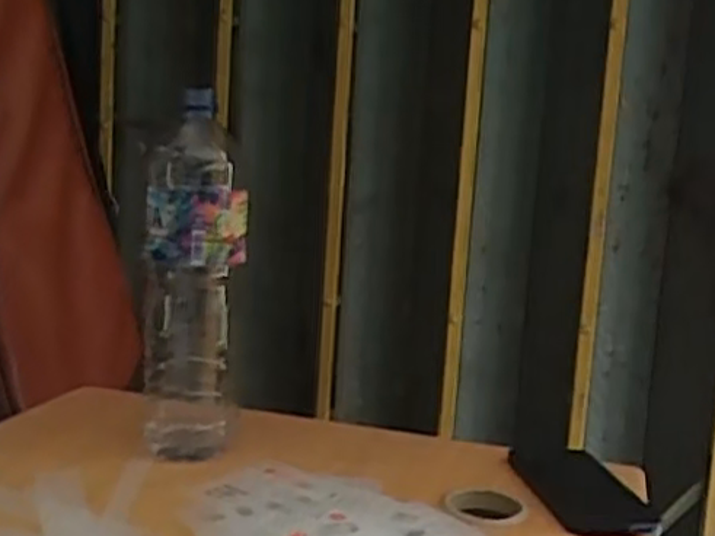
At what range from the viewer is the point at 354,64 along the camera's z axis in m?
0.949

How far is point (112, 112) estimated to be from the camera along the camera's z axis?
1093mm

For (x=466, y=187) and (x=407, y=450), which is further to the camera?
(x=466, y=187)

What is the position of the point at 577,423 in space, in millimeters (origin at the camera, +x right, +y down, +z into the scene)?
(275, 194, 1133)

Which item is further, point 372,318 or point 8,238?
point 372,318

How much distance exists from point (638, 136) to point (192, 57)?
1.776 ft

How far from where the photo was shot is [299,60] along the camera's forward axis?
957mm

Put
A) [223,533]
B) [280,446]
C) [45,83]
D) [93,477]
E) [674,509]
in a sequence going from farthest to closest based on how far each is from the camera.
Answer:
[674,509] → [45,83] → [280,446] → [93,477] → [223,533]

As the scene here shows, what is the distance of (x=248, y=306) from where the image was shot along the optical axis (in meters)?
1.139

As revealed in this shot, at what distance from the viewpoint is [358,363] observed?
46.15 inches

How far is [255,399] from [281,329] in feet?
0.429

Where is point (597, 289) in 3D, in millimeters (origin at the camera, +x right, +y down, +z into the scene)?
(304, 27, 1144)

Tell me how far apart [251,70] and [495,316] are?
1.492 ft

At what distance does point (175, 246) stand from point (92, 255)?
0.382 metres

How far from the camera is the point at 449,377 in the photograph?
3.712 feet

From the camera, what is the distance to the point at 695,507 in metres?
1.075

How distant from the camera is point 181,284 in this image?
2.466ft

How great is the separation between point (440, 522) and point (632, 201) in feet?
1.942

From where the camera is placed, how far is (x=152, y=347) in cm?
77.0

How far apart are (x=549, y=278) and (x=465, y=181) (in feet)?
0.788

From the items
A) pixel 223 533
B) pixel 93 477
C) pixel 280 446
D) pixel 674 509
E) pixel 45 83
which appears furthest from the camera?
pixel 674 509

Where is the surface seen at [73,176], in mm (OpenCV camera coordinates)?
(-321, -103, 1003)

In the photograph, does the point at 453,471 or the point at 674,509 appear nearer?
the point at 453,471
